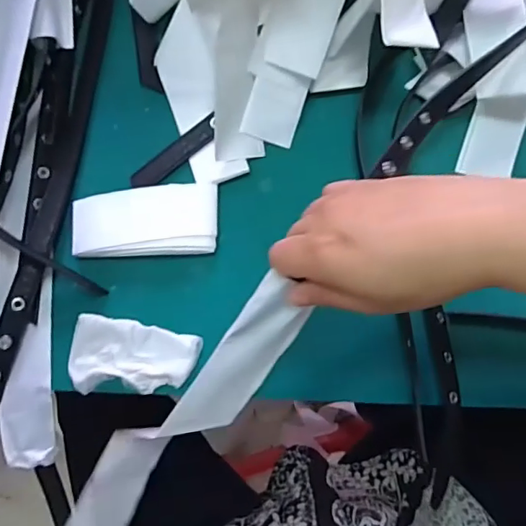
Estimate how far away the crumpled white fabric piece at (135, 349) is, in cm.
40.3
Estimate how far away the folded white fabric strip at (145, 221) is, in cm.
42.5
